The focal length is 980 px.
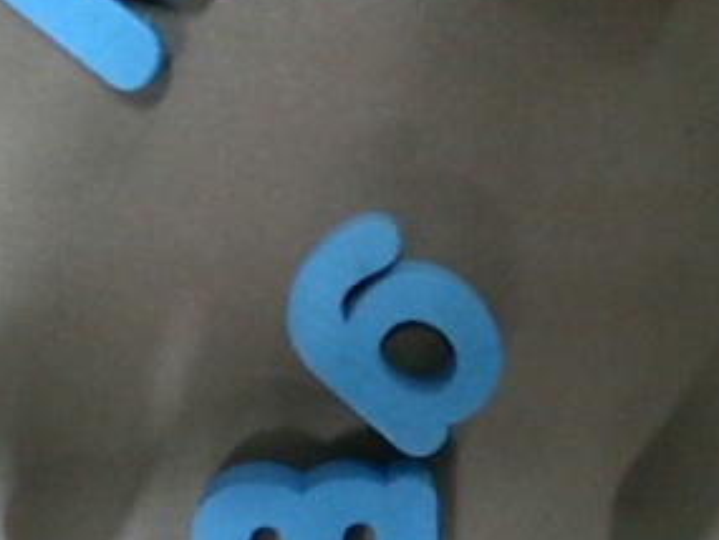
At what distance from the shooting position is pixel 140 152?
0.452 ft

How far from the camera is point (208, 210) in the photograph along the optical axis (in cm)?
14.0

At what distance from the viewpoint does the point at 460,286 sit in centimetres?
13.6

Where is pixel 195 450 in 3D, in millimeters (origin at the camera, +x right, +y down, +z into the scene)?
(-25, 27, 148)

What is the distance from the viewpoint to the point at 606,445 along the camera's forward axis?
14.9cm

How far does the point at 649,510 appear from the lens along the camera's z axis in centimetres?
15.2

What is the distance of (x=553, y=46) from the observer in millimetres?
136

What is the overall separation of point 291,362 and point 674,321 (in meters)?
0.057

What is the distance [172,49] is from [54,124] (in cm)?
2.0

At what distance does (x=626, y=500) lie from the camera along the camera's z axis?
0.151m

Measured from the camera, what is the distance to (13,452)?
147 millimetres

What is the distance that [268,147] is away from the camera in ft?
0.454

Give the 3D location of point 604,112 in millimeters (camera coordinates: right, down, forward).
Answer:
(35, -22, 139)

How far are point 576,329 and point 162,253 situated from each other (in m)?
0.062

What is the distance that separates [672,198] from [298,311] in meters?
0.056

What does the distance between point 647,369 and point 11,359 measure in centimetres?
9.4

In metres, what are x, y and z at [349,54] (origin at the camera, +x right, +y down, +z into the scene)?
(-0.001, -0.030, 0.136)
